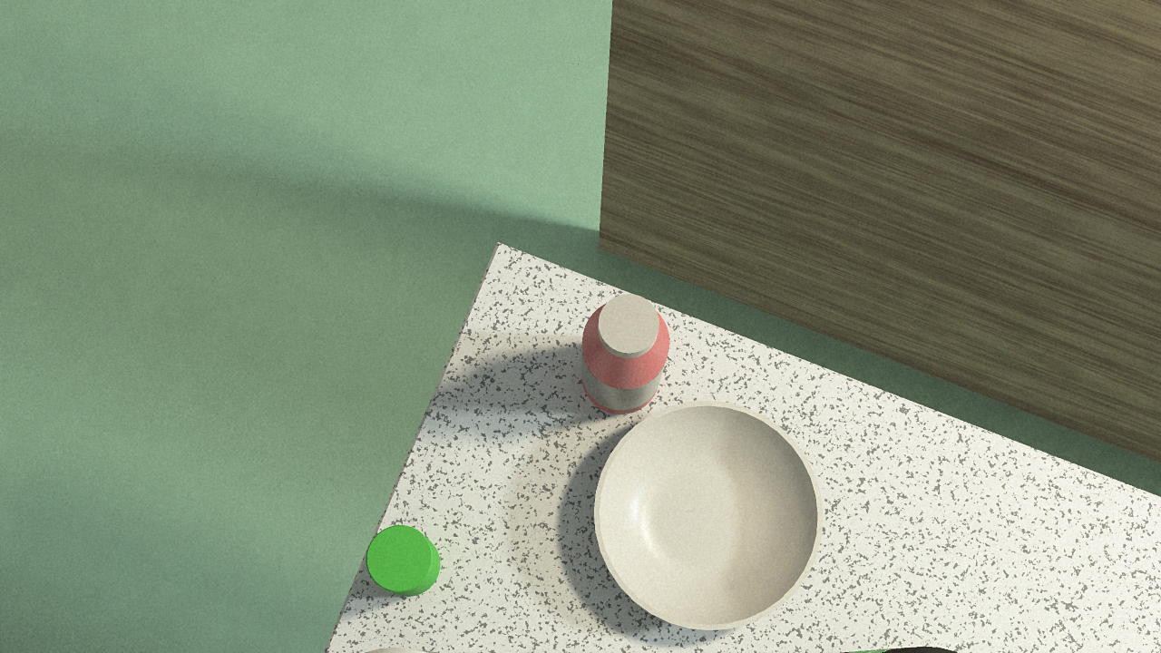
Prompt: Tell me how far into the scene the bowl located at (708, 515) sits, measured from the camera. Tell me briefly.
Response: It's roughly 86.1 centimeters from the lens.

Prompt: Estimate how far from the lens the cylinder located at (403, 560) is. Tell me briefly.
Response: That's 80.9 centimeters.

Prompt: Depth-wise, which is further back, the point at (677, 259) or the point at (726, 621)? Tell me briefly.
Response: the point at (677, 259)

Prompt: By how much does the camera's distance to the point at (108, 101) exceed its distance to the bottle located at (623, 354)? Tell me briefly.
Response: It's 97.0 centimeters farther away.

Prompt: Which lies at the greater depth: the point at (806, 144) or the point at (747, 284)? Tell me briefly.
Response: Looks like the point at (747, 284).

